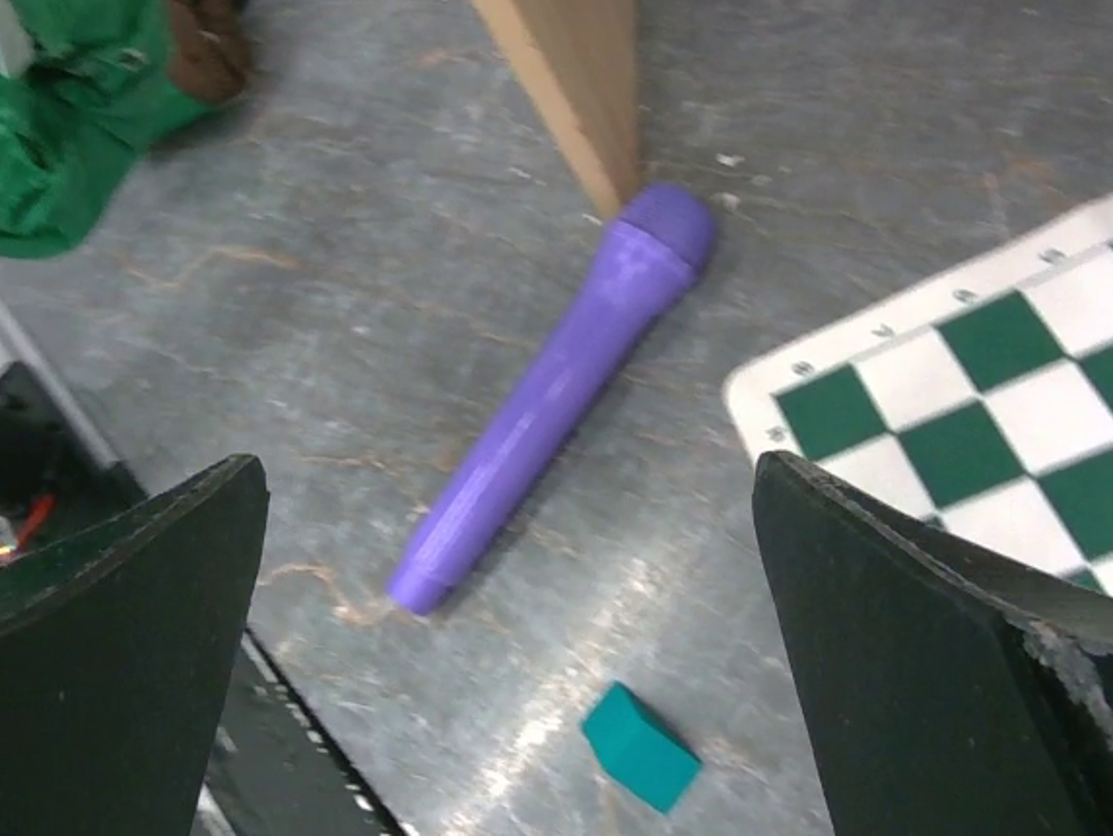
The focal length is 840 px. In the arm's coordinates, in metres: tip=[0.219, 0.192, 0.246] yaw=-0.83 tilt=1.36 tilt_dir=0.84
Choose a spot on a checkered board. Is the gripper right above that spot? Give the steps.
Checkered board: at (1079, 403)
Where the gripper would land: (740, 647)
Error right in the picture ≈ 0.141 m
Error up in the picture ≈ 0.083 m
Picture right, in the arm's axes = (cos(yaw), sin(yaw)) = (cos(-0.83), sin(-0.83)) = (0.675, -0.738)
Picture up, in the arm's axes = (-sin(yaw), cos(yaw)) = (0.738, 0.675)
Move = error right * picture right + error up * picture up = 0.141 * (0.675, -0.738) + 0.083 * (0.738, 0.675) = (0.156, -0.048) m
New position = tip + move = (0.219, 0.192) + (0.156, -0.048) = (0.375, 0.144) m
Distance to move = sqrt(0.156^2 + (-0.048)^2) = 0.163 m
Lined up (within 0.02 m)? 0.163 >= 0.02, so no
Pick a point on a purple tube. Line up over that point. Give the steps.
Purple tube: at (661, 234)
Where the gripper would land: (740, 647)
Error right in the picture ≈ -0.009 m
Error up in the picture ≈ 0.176 m
Picture right, in the arm's axes = (cos(yaw), sin(yaw)) = (cos(-0.83), sin(-0.83)) = (0.675, -0.738)
Picture up, in the arm's axes = (-sin(yaw), cos(yaw)) = (0.738, 0.675)
Move = error right * picture right + error up * picture up = -0.009 * (0.675, -0.738) + 0.176 * (0.738, 0.675) = (0.124, 0.125) m
New position = tip + move = (0.219, 0.192) + (0.124, 0.125) = (0.343, 0.317) m
Distance to move = sqrt(0.124^2 + 0.125^2) = 0.176 m
Lined up before the move (within 0.02 m)? 0.176 >= 0.02, so no
